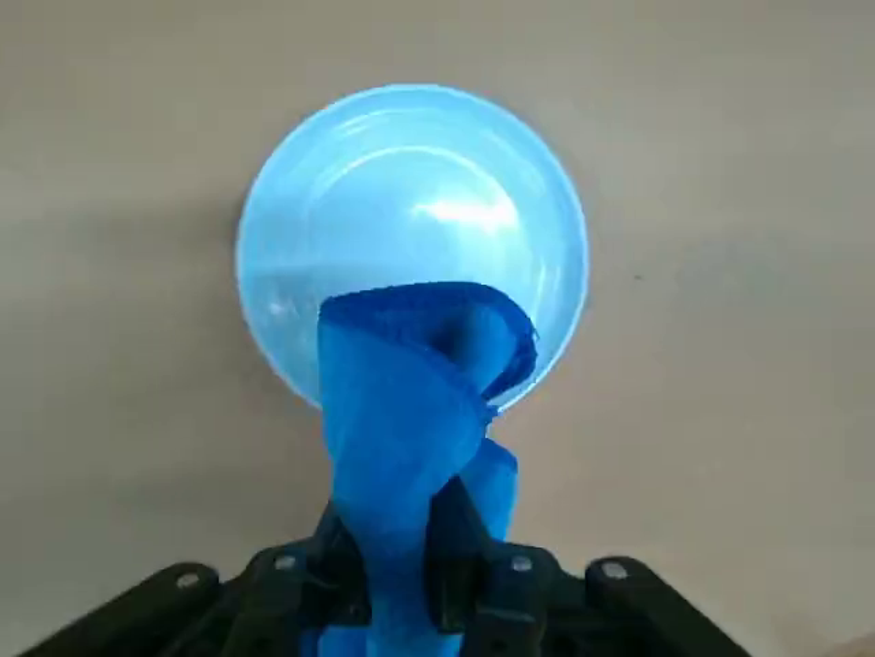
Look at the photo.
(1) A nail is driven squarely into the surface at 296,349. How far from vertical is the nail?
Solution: Around 24°.
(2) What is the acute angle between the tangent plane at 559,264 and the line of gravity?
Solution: Around 64°.
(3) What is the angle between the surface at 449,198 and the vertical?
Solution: Around 89°.
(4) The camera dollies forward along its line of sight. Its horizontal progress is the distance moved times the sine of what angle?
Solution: Around 14°.
